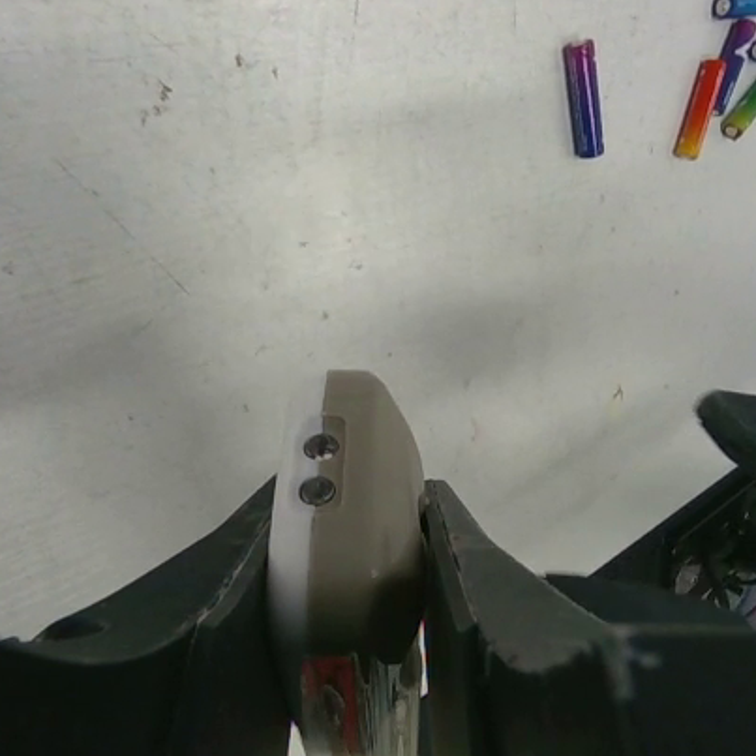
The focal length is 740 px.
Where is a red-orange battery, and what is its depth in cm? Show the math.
Pixel: (695, 126)
Opposite edges: (684, 159), (715, 58)
Span in the image = √((715 − 684)² + (159 − 58)²) = 106 px
Actual span ≈ 4.5 cm
Distance from the camera = focal length × actual span ÷ span in the image = 740 × 4.5 ÷ 106 = 31.4 cm
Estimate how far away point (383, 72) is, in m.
0.23
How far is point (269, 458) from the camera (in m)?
0.24
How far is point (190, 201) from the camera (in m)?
0.20
